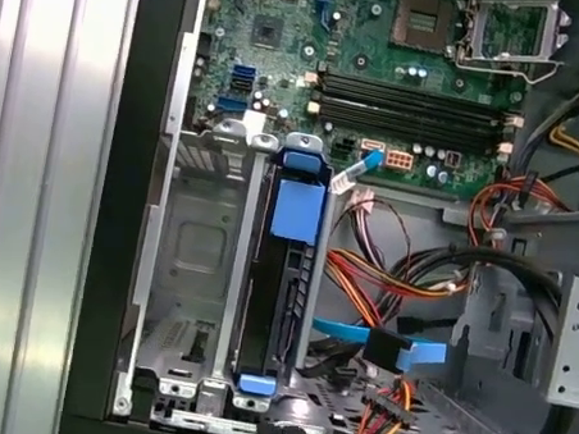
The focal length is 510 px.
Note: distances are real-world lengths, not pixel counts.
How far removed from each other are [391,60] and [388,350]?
25.6 centimetres

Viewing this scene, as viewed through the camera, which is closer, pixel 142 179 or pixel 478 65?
pixel 142 179

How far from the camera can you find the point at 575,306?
9.49 inches

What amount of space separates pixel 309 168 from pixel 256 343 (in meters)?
0.084

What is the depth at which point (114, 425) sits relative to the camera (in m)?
0.207

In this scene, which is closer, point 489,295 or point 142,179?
point 142,179

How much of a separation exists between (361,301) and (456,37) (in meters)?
0.209

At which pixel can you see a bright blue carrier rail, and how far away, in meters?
(300,208), 0.234 meters

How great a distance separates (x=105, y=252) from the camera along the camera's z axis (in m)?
0.208

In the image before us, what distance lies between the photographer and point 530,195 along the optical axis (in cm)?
35.3

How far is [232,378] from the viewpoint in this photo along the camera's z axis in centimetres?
23.1

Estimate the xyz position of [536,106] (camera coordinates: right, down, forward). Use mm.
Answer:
(186, -83, 404)

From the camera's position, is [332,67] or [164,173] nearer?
[164,173]

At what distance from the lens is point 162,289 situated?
374 mm

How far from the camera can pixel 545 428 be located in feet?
0.846

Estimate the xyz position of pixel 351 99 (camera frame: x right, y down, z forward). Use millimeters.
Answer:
(44, -84, 375)

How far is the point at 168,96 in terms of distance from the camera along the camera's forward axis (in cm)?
21.6

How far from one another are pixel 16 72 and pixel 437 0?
31.6cm
